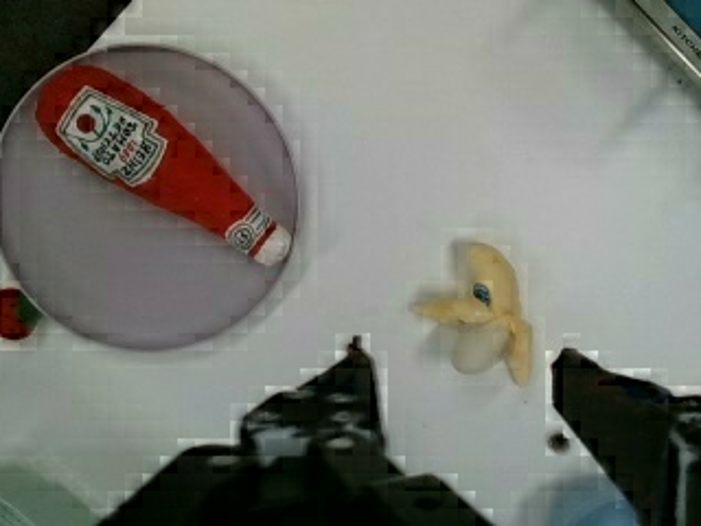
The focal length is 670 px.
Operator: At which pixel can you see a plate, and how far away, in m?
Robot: (49, 286), 0.54 m
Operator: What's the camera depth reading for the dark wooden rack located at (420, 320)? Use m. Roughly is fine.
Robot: not in this picture
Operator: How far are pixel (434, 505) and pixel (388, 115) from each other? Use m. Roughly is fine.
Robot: 0.49 m
